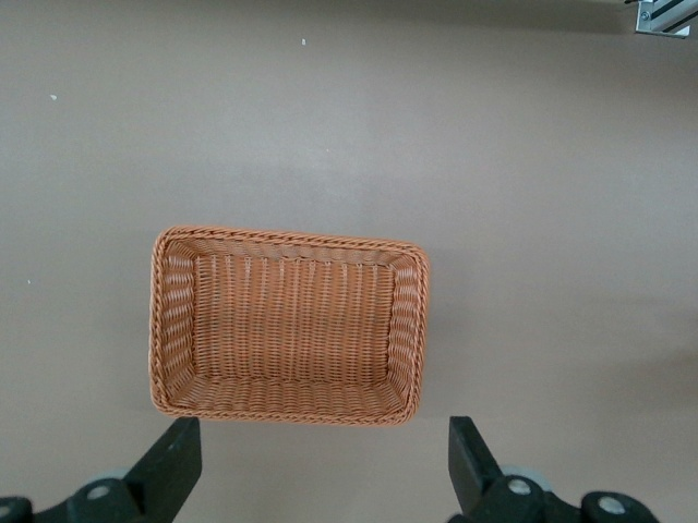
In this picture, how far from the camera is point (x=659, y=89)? approximately 0.603 metres
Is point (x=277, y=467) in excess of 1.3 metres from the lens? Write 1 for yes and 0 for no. 0
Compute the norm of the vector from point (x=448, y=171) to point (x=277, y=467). approximately 0.495 metres
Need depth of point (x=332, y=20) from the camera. approximately 0.560 metres
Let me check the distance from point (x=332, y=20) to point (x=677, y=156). approximately 0.535 metres
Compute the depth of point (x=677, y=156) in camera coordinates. approximately 0.616 metres
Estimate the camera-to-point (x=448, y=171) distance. approximately 0.593 metres
